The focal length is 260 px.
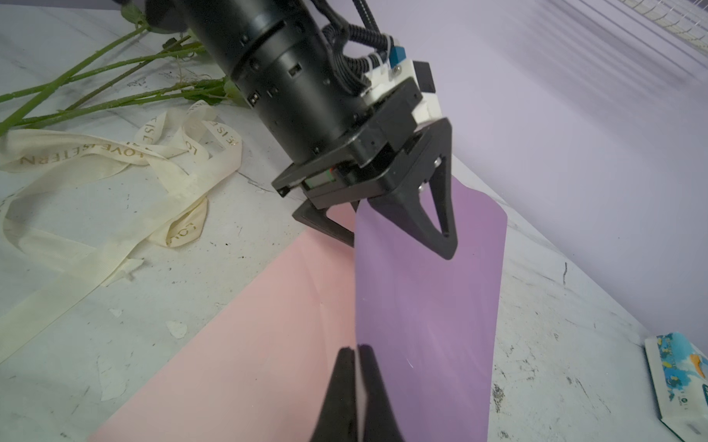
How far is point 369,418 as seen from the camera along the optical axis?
64mm

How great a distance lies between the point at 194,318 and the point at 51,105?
280 mm

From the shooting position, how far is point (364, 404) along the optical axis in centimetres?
6.9

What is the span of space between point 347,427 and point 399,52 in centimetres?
17.8

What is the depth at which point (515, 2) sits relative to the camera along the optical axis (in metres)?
0.448

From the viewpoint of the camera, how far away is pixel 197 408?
0.196 m

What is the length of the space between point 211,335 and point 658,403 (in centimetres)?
63.5

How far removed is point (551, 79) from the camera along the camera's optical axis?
1.518ft

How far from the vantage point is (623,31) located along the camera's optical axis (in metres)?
0.393

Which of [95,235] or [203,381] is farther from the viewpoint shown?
[95,235]

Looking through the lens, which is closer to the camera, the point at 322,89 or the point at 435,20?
the point at 322,89

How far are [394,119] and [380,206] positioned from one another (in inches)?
1.62

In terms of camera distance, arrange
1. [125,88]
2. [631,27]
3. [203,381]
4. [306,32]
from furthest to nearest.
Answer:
[631,27], [125,88], [203,381], [306,32]

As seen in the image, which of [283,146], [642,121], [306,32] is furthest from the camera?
[642,121]

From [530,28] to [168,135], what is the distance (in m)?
0.600

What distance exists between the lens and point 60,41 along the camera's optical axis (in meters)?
0.328

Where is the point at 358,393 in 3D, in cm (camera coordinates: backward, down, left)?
(-7.2, 4.4, -0.1)

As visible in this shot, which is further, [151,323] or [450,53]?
[450,53]

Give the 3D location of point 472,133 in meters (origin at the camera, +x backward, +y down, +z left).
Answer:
(-0.572, -0.181, -0.263)

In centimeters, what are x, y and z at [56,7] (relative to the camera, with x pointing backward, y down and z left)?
(-36.0, -28.8, 42.8)

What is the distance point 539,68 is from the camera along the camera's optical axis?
466 mm

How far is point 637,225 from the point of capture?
47.9cm

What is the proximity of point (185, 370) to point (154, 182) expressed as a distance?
0.183m
